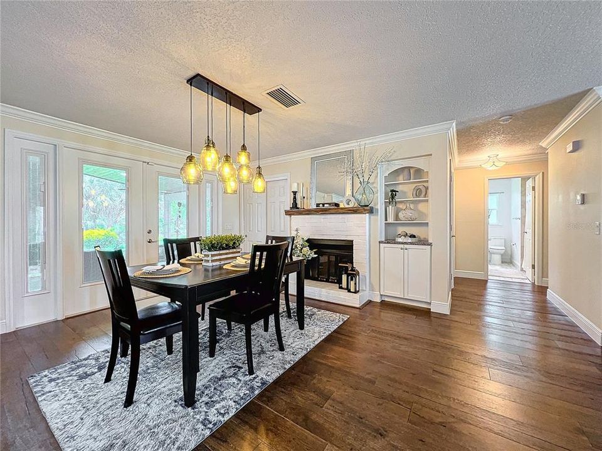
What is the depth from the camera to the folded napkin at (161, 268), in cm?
210.5
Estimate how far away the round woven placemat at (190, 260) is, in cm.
259.9
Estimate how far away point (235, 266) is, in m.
2.285
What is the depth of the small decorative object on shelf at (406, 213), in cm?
384.8
